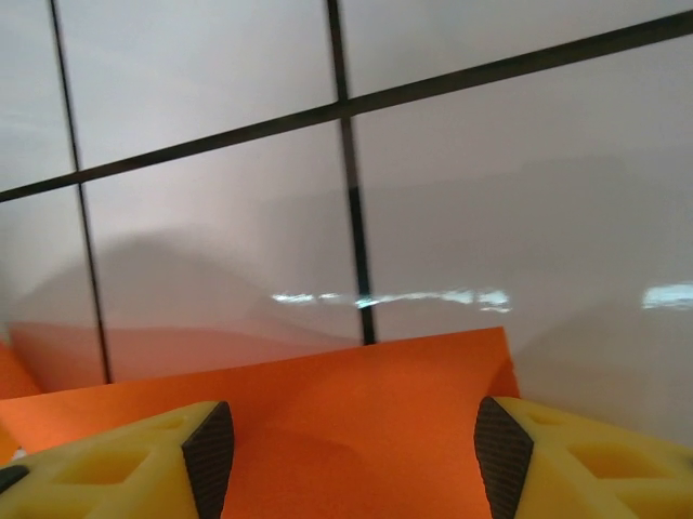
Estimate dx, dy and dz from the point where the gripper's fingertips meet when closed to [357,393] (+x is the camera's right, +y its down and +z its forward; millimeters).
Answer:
(1, -3, 12)

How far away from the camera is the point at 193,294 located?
12.6 cm

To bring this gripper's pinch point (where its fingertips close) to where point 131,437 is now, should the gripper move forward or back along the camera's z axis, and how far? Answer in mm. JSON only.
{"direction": "back", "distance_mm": 20}

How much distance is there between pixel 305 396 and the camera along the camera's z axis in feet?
0.362

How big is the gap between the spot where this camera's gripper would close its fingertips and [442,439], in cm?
2.2

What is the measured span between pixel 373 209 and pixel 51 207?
12.3 cm

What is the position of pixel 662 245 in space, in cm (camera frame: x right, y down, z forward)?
(5.8, -0.3, 7.7)

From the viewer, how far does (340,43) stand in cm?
9.9

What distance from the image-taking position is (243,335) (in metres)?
0.120

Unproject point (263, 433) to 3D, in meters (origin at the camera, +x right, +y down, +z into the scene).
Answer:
(-0.023, 0.046, 0.117)

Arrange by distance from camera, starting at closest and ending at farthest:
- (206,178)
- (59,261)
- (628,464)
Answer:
(628,464)
(206,178)
(59,261)

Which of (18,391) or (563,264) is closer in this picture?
(563,264)

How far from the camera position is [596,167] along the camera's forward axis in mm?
80

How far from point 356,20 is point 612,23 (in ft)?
0.169

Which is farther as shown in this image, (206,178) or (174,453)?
(206,178)

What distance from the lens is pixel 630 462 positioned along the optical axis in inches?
2.60

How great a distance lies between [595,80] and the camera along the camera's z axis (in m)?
0.079

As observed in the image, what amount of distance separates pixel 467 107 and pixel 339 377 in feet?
0.226

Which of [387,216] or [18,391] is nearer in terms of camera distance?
[387,216]

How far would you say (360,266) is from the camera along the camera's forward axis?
0.337ft

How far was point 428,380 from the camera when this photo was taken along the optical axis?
0.320ft

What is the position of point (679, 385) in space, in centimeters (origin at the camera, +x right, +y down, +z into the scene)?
(6.1, 2.2, 7.8)

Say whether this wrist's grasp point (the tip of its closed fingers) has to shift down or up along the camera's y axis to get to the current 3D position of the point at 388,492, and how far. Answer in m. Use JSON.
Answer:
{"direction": "down", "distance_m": 0.022}

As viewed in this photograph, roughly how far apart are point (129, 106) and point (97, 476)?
10.5cm

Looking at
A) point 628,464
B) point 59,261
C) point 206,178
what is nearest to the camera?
point 628,464

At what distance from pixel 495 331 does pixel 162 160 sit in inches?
4.07

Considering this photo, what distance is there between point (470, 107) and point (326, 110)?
0.111 ft
